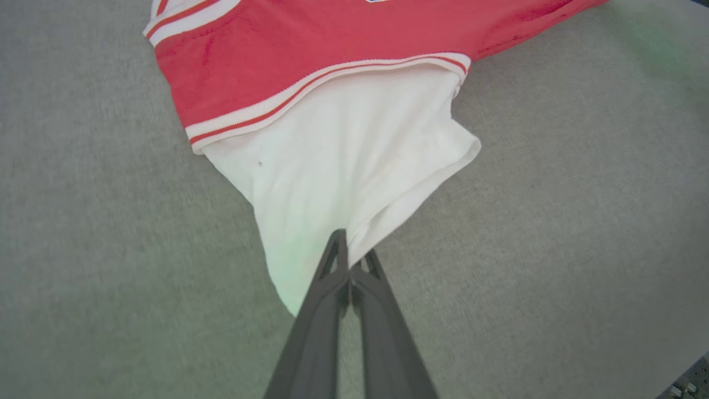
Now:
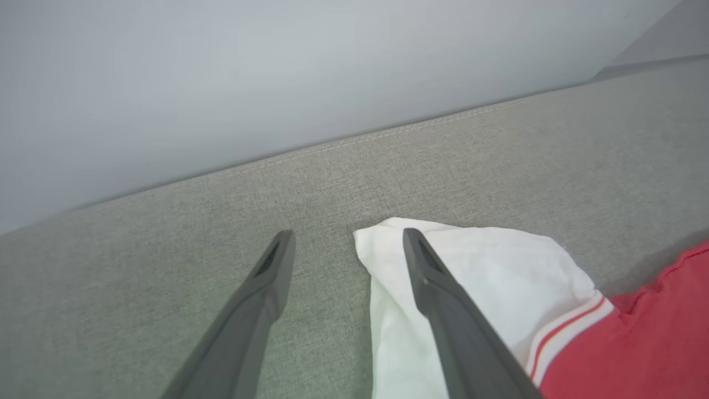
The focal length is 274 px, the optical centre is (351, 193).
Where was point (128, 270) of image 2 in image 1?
out of view
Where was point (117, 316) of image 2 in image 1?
out of view
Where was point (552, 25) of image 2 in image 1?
out of view
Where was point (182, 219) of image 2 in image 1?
out of view
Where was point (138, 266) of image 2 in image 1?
out of view
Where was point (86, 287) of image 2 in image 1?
out of view
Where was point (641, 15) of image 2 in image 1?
out of view
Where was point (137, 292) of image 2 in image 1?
out of view
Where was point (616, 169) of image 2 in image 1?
out of view
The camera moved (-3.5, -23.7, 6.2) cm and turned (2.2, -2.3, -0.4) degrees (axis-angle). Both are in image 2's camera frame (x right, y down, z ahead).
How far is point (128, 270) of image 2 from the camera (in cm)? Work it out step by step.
Match in image 1: out of view, so can't triangulate
Depth ≈ 16.8 cm
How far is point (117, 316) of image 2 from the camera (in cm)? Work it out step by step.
Match in image 1: out of view, so can't triangulate
Depth ≈ 15.8 cm
